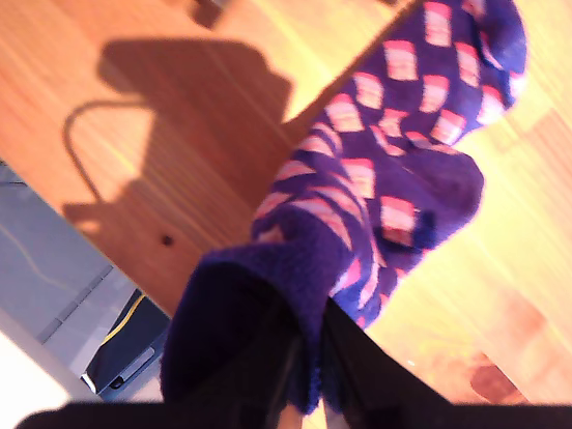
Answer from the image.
Let me know the depth of the point at (x=288, y=345).
9.9 cm
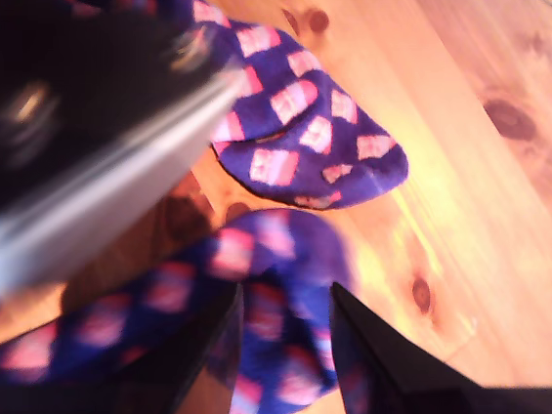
Let me know the depth of the point at (x=167, y=53).
8.1 cm
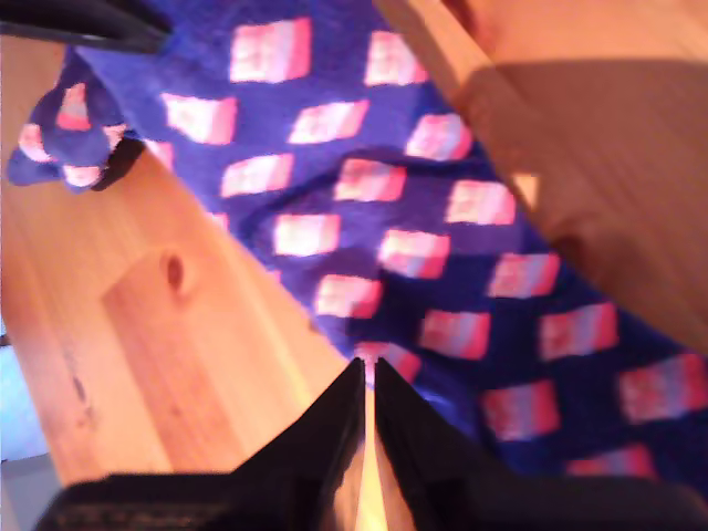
Let me know the depth of the point at (x=685, y=371).
14.0 cm
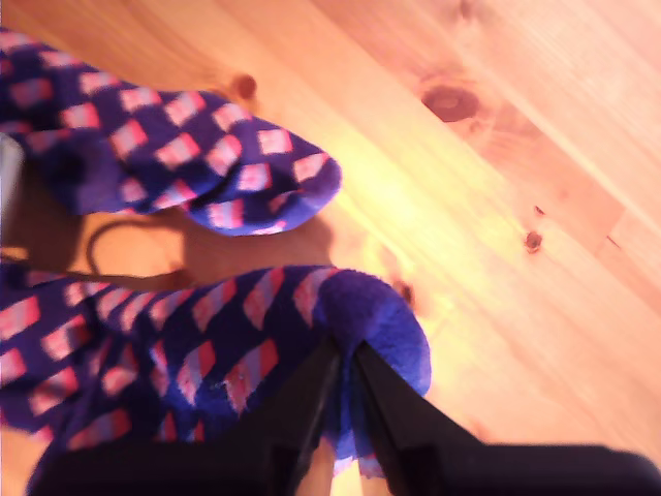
Let me know the depth of the point at (x=94, y=185).
24.9 cm
